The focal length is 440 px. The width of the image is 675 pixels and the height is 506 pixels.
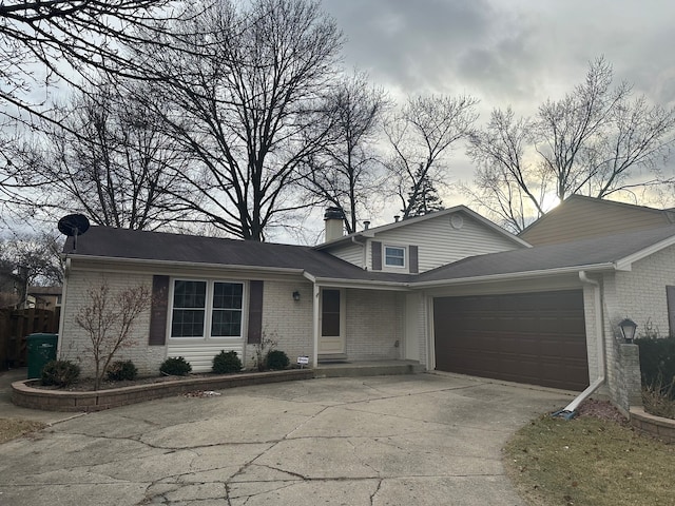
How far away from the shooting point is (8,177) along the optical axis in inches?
219

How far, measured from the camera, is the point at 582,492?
4184 millimetres

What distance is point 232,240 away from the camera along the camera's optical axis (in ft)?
46.4

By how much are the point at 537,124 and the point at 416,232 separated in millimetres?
19108

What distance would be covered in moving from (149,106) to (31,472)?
4.39 m

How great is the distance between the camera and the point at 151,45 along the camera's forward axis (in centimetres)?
538

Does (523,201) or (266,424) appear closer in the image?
(266,424)

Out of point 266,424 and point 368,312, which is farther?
point 368,312

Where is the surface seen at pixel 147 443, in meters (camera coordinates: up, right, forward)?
(-2.51, -2.51, 5.77)

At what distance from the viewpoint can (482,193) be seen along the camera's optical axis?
103ft

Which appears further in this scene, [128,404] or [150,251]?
[150,251]

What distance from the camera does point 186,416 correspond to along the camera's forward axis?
7.14m

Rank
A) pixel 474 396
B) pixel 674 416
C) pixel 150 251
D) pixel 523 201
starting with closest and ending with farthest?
pixel 674 416, pixel 474 396, pixel 150 251, pixel 523 201

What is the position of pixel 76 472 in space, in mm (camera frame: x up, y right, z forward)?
(-2367, -2809, 4711)

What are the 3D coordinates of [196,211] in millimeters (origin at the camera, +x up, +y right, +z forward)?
(2143, -7243, 22516)

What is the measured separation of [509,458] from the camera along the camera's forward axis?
518 cm

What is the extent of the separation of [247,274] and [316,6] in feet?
47.7

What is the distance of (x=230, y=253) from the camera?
12.3m

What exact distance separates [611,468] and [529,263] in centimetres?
615

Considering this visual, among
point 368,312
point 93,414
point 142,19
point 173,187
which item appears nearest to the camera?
point 142,19

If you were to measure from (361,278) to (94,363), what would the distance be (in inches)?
270

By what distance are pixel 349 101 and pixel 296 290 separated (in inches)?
619

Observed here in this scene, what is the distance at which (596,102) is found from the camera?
26484 mm
